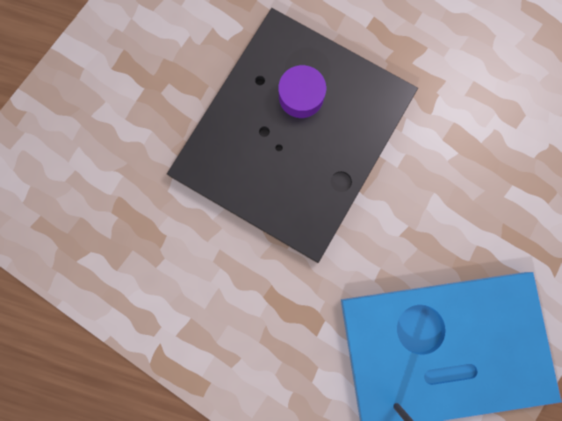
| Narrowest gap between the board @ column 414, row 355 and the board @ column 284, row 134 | 2.9 centimetres |
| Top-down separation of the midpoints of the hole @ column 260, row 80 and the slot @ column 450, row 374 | 23.9 centimetres |
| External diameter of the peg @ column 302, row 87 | 3.2 centimetres |
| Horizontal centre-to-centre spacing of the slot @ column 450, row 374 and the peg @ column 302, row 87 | 21.4 centimetres |
